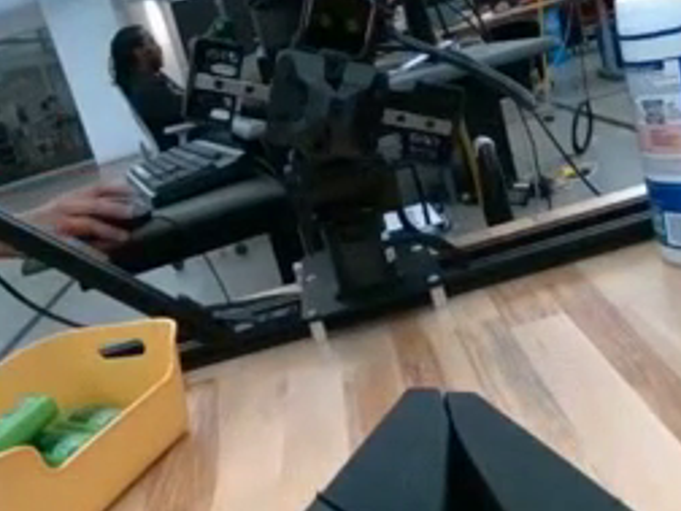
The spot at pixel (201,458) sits 23.5 in from the camera.
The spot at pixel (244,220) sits 46.2 in from the camera.
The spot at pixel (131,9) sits 213.5 in from the camera.
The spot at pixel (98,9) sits 212.3 in from the camera.
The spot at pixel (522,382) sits 22.4 in from the camera.
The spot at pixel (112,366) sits 26.5 in from the camera.
